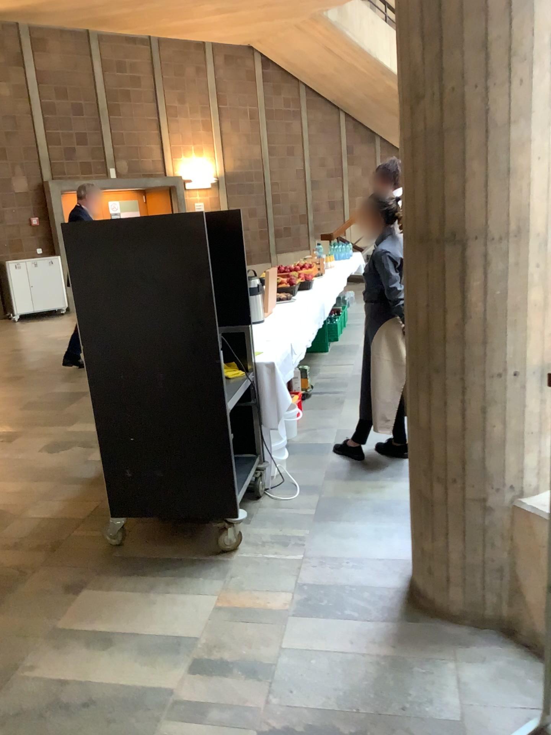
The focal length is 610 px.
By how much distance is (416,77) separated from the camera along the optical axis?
1860 millimetres

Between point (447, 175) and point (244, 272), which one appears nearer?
point (447, 175)

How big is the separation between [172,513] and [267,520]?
1.63ft

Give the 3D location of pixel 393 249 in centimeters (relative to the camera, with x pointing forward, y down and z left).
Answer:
(322, -61, -61)

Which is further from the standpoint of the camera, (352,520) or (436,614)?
(352,520)

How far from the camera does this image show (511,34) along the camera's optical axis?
169 cm

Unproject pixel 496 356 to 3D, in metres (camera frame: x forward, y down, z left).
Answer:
(1.93, -0.03, -0.69)

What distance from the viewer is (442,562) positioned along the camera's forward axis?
2.22 m

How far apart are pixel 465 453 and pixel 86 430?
3.29 meters

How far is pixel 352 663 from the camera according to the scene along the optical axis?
2078 millimetres

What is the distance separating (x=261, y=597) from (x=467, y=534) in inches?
34.5

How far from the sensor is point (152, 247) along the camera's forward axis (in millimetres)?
2514

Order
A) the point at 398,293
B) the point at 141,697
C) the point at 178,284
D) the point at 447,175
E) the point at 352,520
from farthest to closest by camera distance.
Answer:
the point at 398,293 > the point at 352,520 > the point at 178,284 > the point at 141,697 > the point at 447,175

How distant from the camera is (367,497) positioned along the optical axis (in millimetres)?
3252

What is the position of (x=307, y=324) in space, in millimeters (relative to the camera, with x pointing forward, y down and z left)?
(4273, -285, -212)

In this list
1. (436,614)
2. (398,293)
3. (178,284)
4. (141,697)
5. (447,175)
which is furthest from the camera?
(398,293)

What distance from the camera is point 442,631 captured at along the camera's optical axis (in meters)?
2.19

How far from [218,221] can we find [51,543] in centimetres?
178

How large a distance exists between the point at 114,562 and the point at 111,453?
50cm

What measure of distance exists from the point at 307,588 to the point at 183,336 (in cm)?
116

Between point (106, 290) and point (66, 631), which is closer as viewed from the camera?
point (66, 631)

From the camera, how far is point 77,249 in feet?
8.43

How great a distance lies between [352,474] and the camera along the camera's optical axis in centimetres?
353
